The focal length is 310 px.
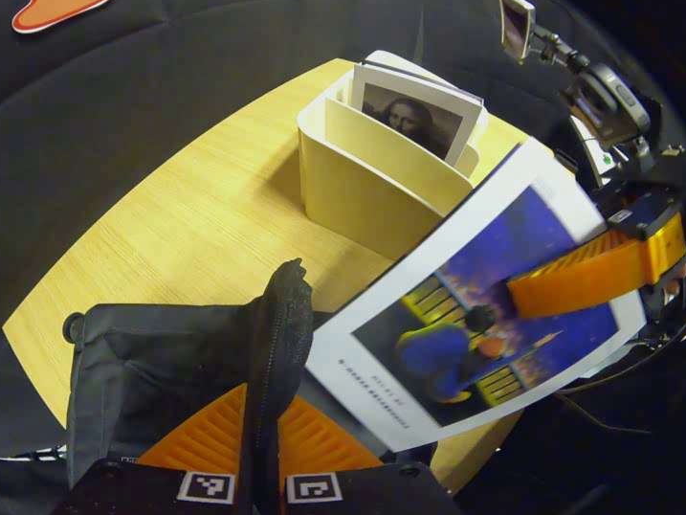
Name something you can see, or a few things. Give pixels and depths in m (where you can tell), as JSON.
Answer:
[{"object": "blue-covered book", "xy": [482, 302]}, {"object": "mount", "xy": [517, 20]}, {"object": "bookshelf", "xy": [359, 188], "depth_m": 0.343}, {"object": "black schoolbag", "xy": [159, 360], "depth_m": 0.265}, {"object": "portrait book", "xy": [412, 116], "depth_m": 0.347}, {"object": "wooden table", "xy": [178, 216], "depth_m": 0.446}]

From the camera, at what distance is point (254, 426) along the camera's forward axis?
0.307ft

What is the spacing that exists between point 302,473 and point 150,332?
28.9 cm

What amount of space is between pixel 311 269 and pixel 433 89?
31.9 centimetres

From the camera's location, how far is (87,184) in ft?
1.12

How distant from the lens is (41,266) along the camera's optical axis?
334mm

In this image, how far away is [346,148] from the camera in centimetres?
41.1

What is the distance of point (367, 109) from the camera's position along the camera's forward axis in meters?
0.37

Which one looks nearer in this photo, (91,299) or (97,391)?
(97,391)

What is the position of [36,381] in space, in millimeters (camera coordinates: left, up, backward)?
(478, -237, -267)

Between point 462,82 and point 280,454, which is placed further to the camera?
point 462,82

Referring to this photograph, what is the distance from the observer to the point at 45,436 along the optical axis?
33.9 centimetres

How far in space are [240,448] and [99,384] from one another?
27.7 cm

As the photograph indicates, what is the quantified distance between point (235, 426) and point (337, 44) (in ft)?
3.20

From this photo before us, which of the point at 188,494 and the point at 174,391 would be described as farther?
the point at 174,391

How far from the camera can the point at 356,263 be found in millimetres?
445

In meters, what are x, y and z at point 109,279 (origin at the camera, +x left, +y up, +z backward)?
(0.364, -0.037, -0.379)

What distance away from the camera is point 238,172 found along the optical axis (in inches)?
19.71
